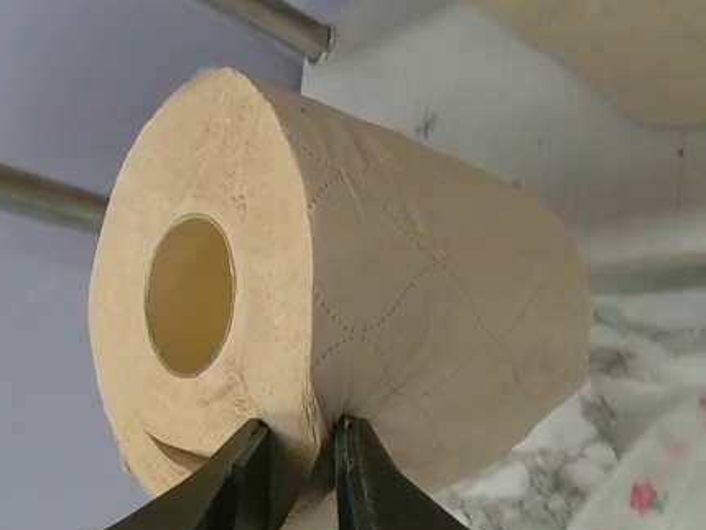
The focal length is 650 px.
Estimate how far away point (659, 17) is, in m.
0.197
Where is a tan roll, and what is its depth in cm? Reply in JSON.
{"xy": [692, 37], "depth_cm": 20.4}
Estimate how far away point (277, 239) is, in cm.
13.2
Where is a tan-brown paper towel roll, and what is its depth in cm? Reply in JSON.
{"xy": [303, 269], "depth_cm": 12.6}
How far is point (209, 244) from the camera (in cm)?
16.1
